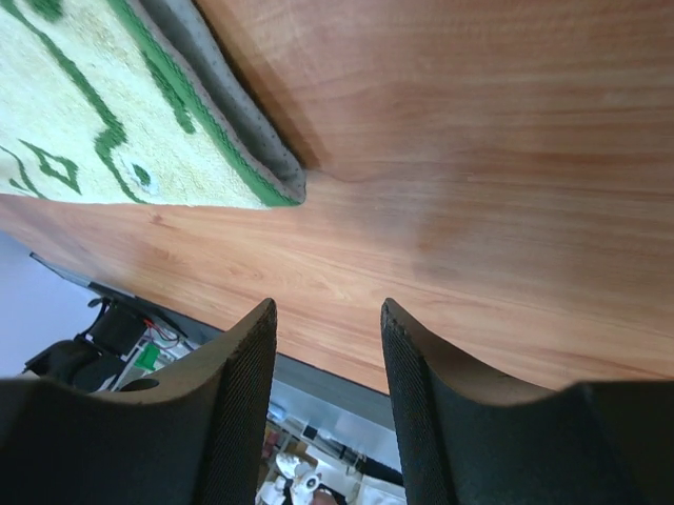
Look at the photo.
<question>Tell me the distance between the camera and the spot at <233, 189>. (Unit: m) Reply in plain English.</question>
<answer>In this image, the depth of the spot at <233, 189> is roughly 0.139m.</answer>
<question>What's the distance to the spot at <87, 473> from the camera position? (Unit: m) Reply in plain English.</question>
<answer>From the lens, the spot at <87, 473> is about 0.039m away.</answer>
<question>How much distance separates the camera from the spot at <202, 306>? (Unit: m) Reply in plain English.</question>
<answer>The camera's distance to the spot at <202, 306> comes out to 0.397m.</answer>
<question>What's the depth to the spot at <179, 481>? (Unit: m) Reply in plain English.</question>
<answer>Measured from the camera, the spot at <179, 481> is 0.060m away.</answer>
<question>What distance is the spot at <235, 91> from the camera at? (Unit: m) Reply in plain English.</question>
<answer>The depth of the spot at <235, 91> is 0.109m.</answer>
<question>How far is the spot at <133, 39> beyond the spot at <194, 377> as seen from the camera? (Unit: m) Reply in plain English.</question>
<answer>Along the viewing axis, the spot at <133, 39> lies beyond the spot at <194, 377> by 0.025m.</answer>
